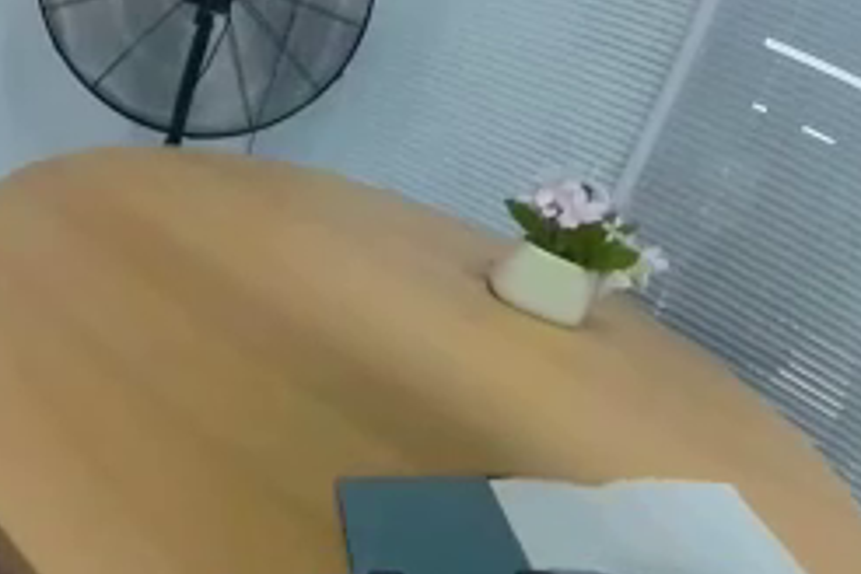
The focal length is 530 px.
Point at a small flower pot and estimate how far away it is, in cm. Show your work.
Pixel: (533, 281)
Edges: (499, 263), (590, 309)
Apparent span = √((590 − 499)² + (309 − 263)²) = 102 px
Real span ≈ 12.3 cm
Depth = focal length × real span ÷ apparent span = 530 × 12.3 ÷ 102 = 63.9 cm
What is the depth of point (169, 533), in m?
0.174
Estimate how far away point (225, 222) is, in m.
0.487
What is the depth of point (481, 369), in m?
0.425
